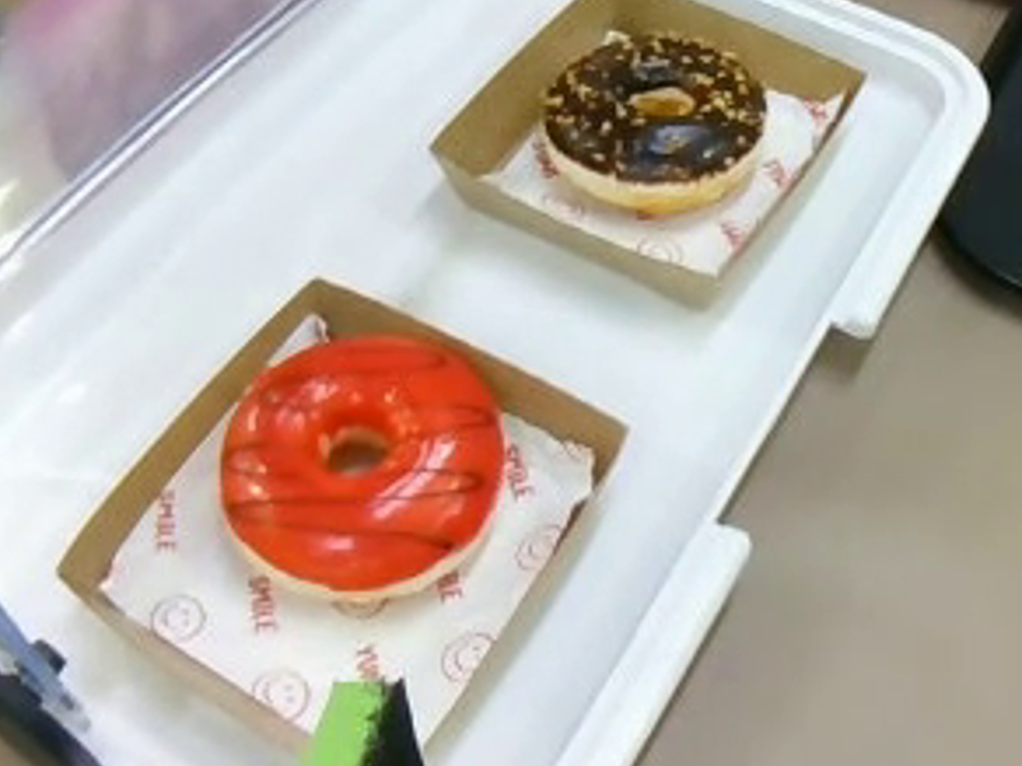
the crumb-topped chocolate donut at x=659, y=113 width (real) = 92 millimeters.
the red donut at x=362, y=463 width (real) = 92 millimeters.
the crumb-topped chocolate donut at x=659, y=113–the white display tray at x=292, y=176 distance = 159 millimeters.
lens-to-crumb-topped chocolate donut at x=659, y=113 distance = 527 millimeters.
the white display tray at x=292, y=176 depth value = 522 millimeters.
